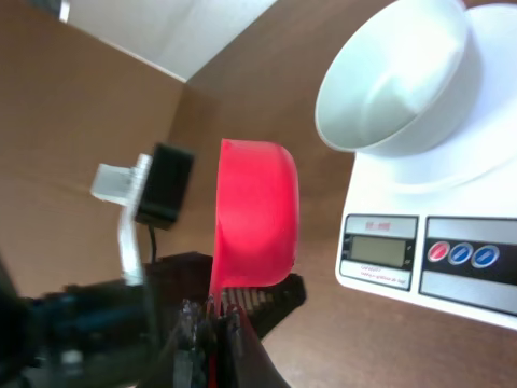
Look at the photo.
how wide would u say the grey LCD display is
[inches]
0.8

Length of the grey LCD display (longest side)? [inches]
1.7

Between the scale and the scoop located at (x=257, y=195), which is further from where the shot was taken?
scale

